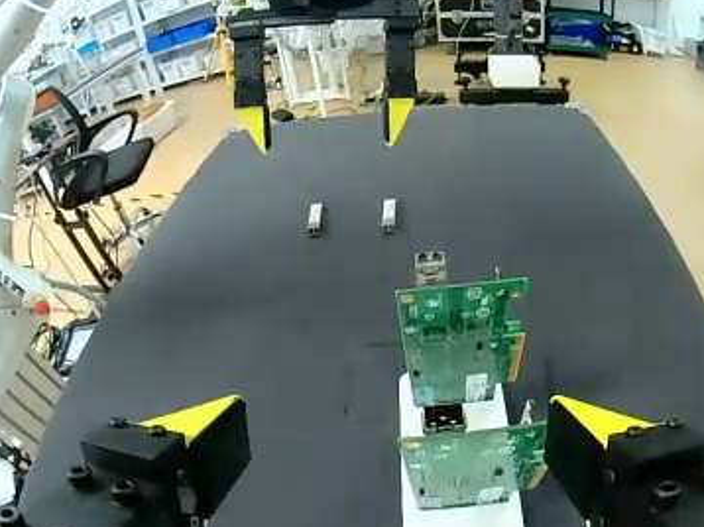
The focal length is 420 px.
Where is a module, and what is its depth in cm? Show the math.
Position in the image: (463, 341)
Edge pixels: (404, 349), (524, 337)
Span in pixels = sqrt((524 - 404)^2 + (349 - 337)^2) = 121 px
True span ≈ 6.7 cm
Distance from the camera = focal length * true span / span in pixels = 420 * 6.7 / 121 = 23.3 cm
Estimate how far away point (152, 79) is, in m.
3.493
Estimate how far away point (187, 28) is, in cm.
308.4
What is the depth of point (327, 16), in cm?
24.6
